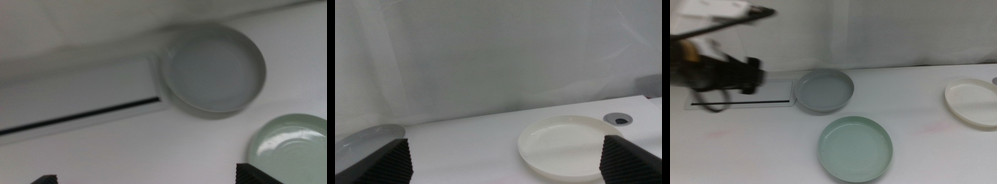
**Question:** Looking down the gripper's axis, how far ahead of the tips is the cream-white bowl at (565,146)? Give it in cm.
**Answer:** 27.1 cm.

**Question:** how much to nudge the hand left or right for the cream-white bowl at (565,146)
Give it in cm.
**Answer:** 11.7 cm to the right.

